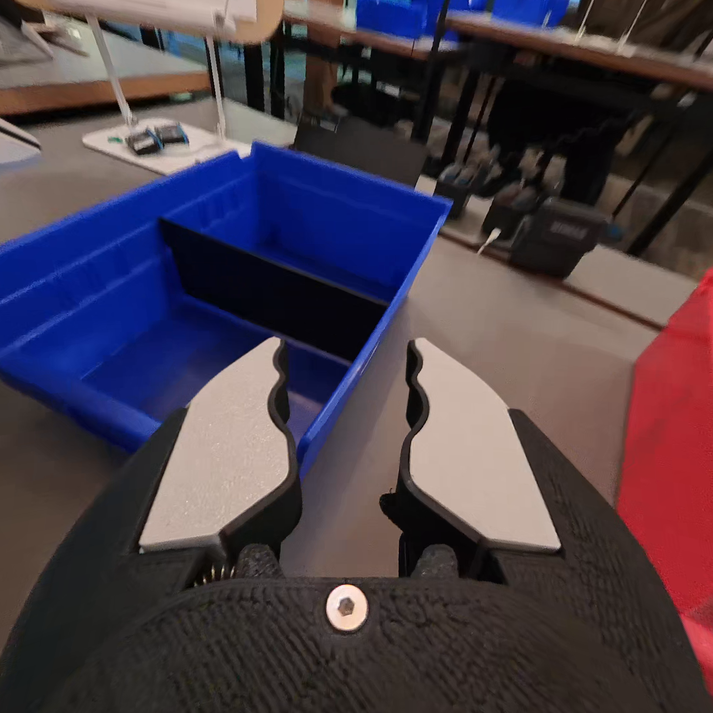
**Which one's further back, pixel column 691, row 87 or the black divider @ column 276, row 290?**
pixel column 691, row 87

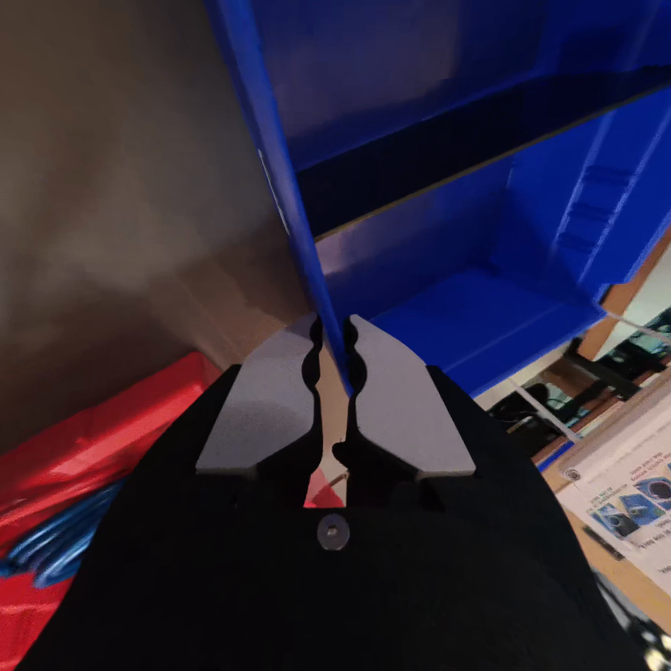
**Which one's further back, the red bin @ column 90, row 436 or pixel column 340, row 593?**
the red bin @ column 90, row 436

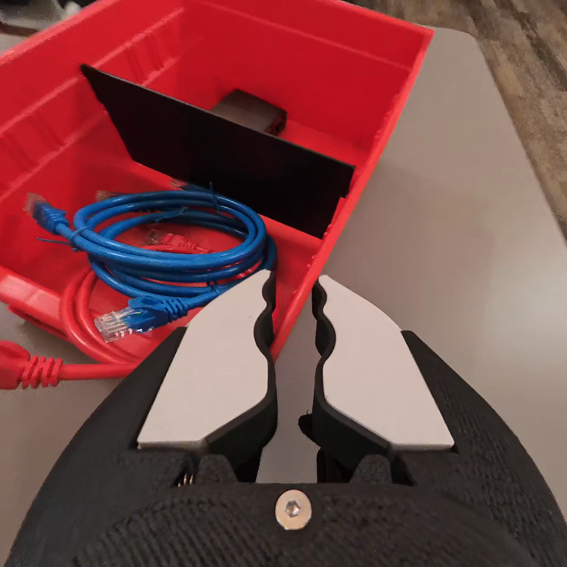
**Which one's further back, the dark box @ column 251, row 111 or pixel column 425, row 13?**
pixel column 425, row 13

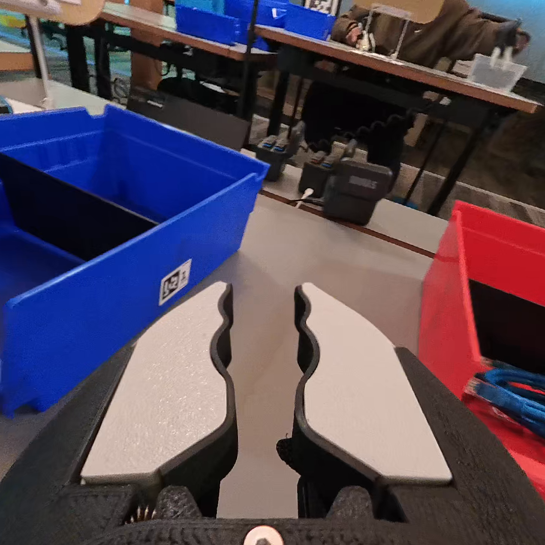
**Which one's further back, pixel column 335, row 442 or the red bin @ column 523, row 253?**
the red bin @ column 523, row 253

